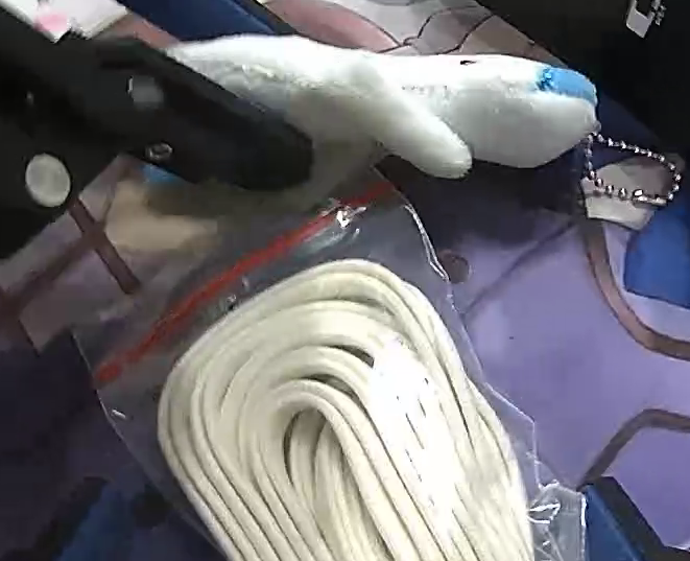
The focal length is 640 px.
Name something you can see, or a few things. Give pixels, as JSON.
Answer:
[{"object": "clear bag", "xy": [371, 494]}]

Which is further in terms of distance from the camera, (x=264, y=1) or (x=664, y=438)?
(x=264, y=1)

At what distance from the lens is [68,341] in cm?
13.2

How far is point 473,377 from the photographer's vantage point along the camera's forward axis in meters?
0.126

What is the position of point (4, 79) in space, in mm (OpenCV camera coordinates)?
(-44, -26, 71)

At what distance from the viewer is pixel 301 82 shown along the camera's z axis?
115mm

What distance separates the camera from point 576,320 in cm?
13.1

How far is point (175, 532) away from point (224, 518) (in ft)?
0.056

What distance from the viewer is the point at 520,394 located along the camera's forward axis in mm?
124

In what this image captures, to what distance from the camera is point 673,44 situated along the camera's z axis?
0.399ft

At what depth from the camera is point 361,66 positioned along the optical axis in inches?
4.56

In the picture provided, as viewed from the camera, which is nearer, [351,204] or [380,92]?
[380,92]

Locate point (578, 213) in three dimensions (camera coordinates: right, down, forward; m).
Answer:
(0.054, -0.016, 0.141)

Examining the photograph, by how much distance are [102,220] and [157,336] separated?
34 millimetres

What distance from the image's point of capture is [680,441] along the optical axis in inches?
4.65

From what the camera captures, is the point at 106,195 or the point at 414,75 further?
the point at 106,195

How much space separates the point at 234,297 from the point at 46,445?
0.052m

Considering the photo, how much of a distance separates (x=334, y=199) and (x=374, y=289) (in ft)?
0.104
